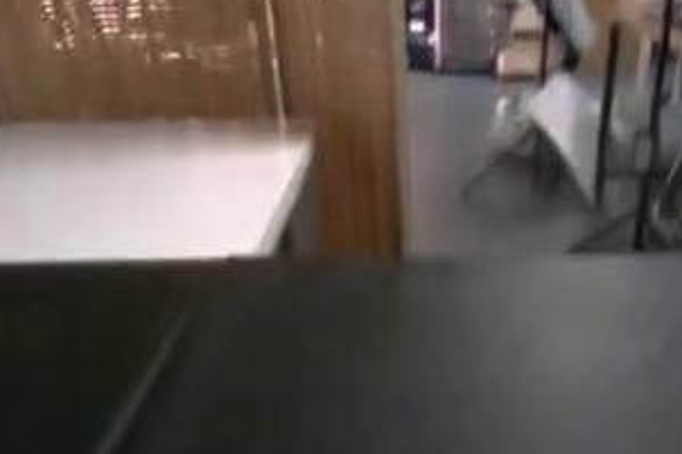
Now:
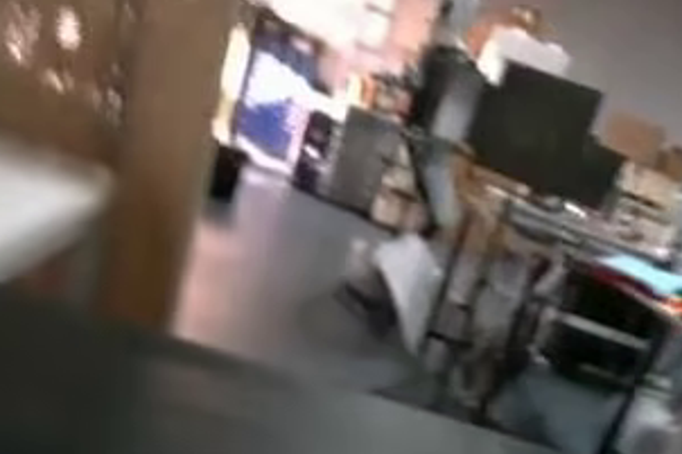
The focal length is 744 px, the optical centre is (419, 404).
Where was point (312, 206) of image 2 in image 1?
[436, 83]
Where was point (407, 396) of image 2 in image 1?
[607, 244]
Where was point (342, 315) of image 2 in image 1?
[510, 182]
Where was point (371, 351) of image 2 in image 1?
[549, 210]
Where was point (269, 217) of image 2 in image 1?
hidden
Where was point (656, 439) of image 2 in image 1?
out of view
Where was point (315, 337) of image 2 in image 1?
[491, 216]
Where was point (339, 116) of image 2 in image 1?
out of view
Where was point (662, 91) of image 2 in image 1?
out of view
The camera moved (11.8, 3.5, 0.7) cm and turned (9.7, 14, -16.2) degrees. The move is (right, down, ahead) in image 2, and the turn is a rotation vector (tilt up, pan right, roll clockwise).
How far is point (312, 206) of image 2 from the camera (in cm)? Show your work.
In image 1: (436, 83)
Lens distortion: small
Corrected for the turn = (436, 83) rotated by (-9.7, -14, 16.2) degrees = (327, 211)
Disparity in x = 327 − 312 = 15 px
Pixels from centre = 327 − 419 = -92 px
Depth = (focal length × move right − pixels from centre × move ahead) / disparity = (744 × 11.8 − (-92) × 0.7) / 15 = (8779.2 − (-64.4)) / 15 = 8843.6 / 15 = 589.6 cm
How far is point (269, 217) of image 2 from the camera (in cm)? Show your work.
In image 1: hidden, so can't triangulate
Depth by eye ≈ 503.3 cm
